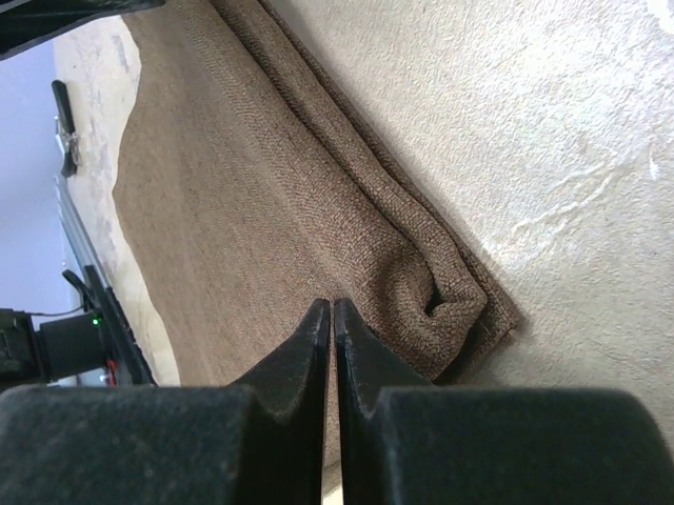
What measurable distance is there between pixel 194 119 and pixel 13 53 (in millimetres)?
75

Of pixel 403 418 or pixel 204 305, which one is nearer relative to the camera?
pixel 403 418

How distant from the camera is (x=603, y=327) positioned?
0.091 metres

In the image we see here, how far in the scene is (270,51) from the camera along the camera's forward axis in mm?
157

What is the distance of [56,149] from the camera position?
0.640 m

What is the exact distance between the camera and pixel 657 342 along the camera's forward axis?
8.3cm

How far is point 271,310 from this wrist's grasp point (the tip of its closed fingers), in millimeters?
52

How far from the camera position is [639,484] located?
30 millimetres

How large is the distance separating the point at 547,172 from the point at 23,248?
0.790 meters

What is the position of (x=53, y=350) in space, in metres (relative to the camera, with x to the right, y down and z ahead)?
(-0.286, 0.099, 0.455)

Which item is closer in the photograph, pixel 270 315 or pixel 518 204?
pixel 518 204

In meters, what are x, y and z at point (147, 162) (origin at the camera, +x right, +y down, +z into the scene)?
(-0.123, -0.058, 0.297)

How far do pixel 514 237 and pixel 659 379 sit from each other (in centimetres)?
3.9

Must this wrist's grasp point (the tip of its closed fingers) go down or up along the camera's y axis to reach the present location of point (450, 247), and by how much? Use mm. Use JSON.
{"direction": "up", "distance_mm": 19}

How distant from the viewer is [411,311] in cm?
12.0

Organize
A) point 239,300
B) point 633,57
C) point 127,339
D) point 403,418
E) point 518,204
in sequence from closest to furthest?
1. point 403,418
2. point 633,57
3. point 518,204
4. point 239,300
5. point 127,339

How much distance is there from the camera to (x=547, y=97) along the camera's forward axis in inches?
3.63

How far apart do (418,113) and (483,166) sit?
24mm

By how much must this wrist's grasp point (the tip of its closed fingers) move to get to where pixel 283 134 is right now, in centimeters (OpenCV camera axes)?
(-1.6, -5.6, 0.0)

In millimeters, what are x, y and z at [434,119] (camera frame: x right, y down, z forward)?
(25, -33, 115)

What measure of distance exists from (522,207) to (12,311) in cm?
51.3

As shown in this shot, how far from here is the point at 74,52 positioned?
1.443 feet

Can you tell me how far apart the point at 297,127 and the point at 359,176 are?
31 mm

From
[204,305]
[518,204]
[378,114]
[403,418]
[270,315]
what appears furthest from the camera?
[204,305]

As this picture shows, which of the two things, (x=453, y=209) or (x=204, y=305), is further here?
(x=204, y=305)

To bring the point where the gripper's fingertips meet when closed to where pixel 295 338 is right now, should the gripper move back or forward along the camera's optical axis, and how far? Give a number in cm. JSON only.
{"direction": "back", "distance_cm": 4.3}

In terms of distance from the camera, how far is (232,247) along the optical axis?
0.215 m
